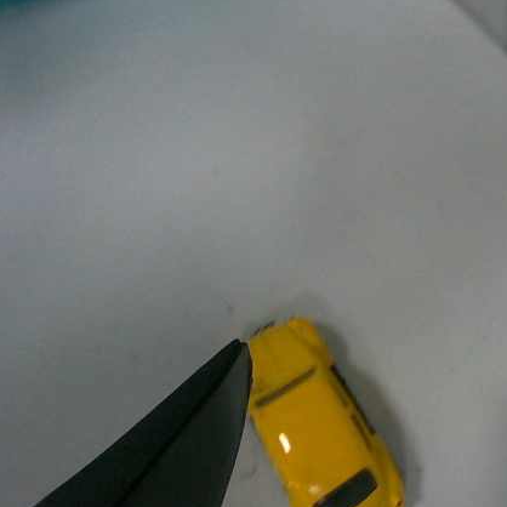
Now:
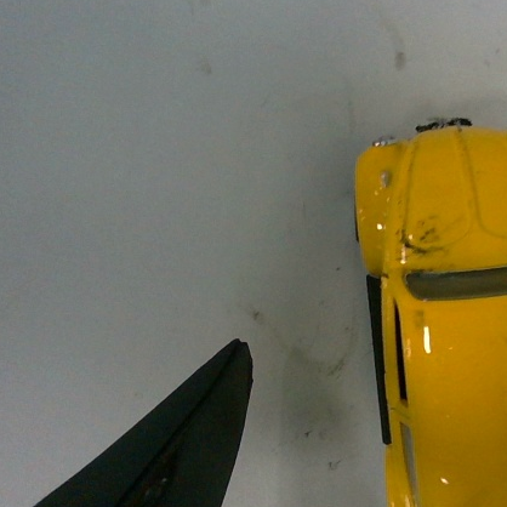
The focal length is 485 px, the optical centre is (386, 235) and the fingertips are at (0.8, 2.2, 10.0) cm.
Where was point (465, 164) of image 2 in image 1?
[267, 348]
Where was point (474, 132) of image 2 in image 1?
[269, 331]
